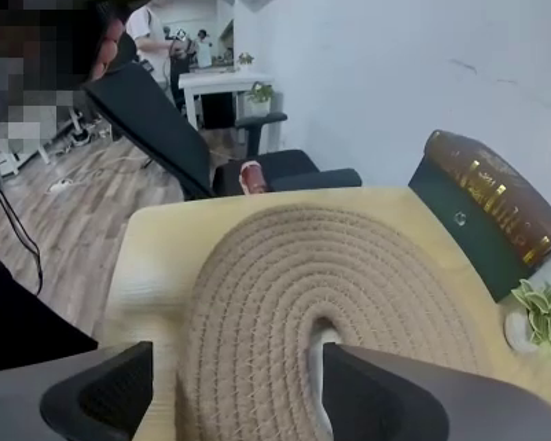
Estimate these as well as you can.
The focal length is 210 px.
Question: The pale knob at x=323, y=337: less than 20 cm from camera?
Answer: Yes

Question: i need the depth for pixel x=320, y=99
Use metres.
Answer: 0.852 m

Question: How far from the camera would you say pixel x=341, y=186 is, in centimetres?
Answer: 51.7 cm

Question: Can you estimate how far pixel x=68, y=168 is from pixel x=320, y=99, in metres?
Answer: 2.616 m

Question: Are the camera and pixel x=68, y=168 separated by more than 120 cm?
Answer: Yes

